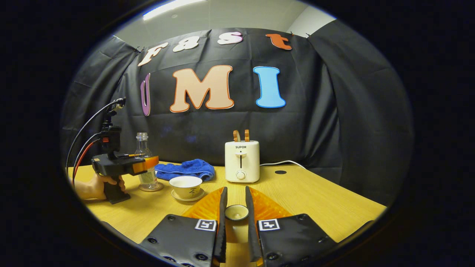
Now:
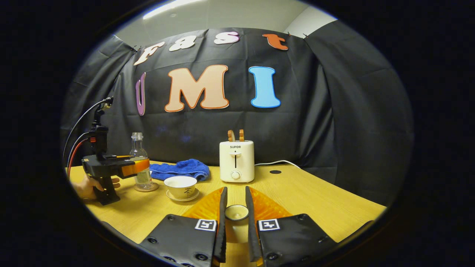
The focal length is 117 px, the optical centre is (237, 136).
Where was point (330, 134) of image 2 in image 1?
[335, 134]
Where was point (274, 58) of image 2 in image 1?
[278, 57]
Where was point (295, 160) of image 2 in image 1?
[300, 160]
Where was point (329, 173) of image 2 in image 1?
[334, 174]
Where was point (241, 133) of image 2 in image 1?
[246, 133]
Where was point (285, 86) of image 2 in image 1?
[290, 85]
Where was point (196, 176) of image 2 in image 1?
[201, 176]
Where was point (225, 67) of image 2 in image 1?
[229, 67]
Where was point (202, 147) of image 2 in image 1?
[208, 147]
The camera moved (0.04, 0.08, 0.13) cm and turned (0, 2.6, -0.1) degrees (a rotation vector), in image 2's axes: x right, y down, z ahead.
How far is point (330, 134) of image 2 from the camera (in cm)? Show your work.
Same point in image 1: (335, 134)
Lens distortion: too large to triangulate
Depth by eye ≈ 56.8 cm
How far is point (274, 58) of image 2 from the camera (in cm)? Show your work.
Same point in image 1: (278, 57)
Lens distortion: too large to triangulate
Depth by eye ≈ 61.0 cm
